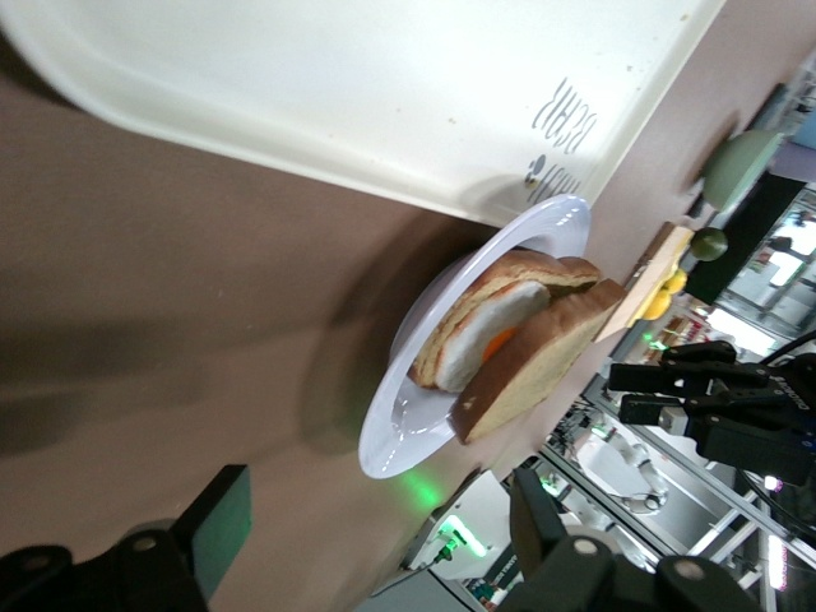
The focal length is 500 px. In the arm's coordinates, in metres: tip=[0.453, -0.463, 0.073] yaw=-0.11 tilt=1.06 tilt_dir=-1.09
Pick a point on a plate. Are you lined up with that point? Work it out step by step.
Plate: pixel (406, 427)
Spot straight below the gripper: (243, 356)
Error right in the image ~ 0.067 m
Error up in the image ~ -0.135 m
Image right, in the arm's axes = (cos(yaw), sin(yaw)) = (cos(-0.11), sin(-0.11)) = (0.994, -0.110)
Image up, in the arm's axes = (-sin(yaw), cos(yaw)) = (0.110, 0.994)
Move = error right * image right + error up * image up = 0.067 * (0.994, -0.110) + (-0.135) * (0.110, 0.994) = (0.052, -0.142) m
Target = tip + move = (0.453, -0.463) + (0.052, -0.142) = (0.505, -0.605) m
Distance to move = sqrt(0.052**2 + (-0.142)**2) = 0.151 m
Lined up (within 0.02 m)? 0.151 >= 0.02, so no
